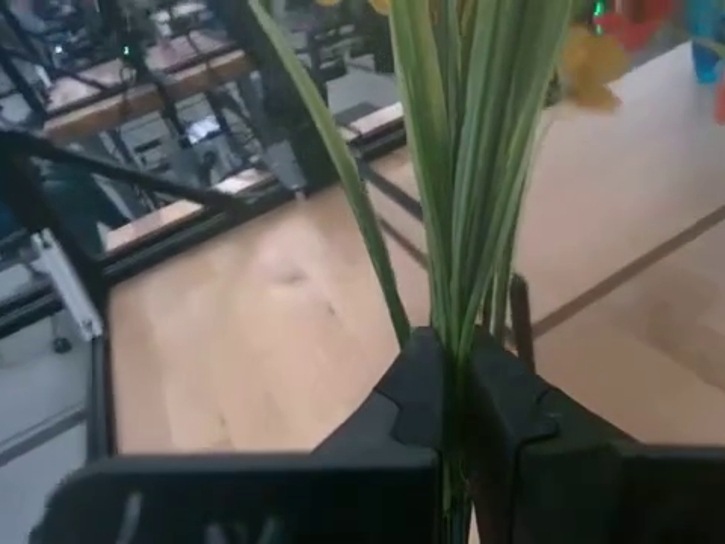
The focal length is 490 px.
[request] Could you figure out which of the spot at pixel [15, 231] and the green stems at pixel [459, 165] is farther away?
[reply] spot at pixel [15, 231]
[request] what depth is the spot at pixel [95, 337] at
I need it in millimetres. Number only.
[reply] 616
[request] Who's closer to the camera, the spot at pixel [692, 156] or the spot at pixel [198, 245]?
[reply] spot at pixel [692, 156]
[request] I need to know which of the spot at pixel [56, 357] and the spot at pixel [549, 271] is farther from the camera.
[reply] spot at pixel [56, 357]
[request] What's the z-distance of the spot at pixel [459, 304] from the camera (millimetres)? Number only.
[reply] 106
